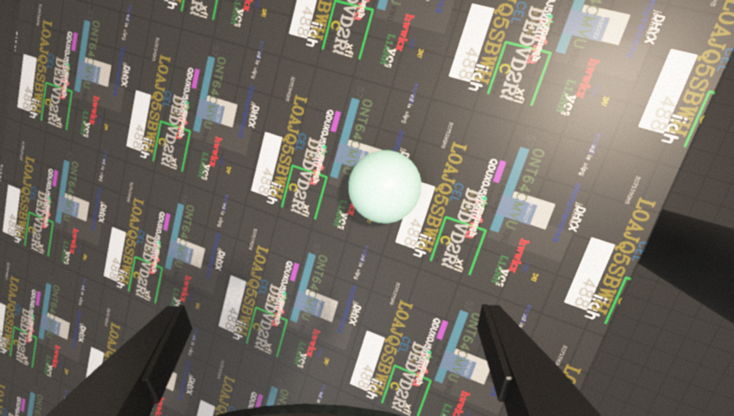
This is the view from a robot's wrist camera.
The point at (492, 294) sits 406 millimeters from the camera.
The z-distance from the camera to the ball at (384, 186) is 349 millimeters.
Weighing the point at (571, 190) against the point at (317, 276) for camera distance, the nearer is the point at (571, 190).
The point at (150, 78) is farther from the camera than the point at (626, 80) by 115 millimeters.
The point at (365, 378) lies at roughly 451 millimeters from the camera.
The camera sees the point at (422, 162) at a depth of 406 millimeters.
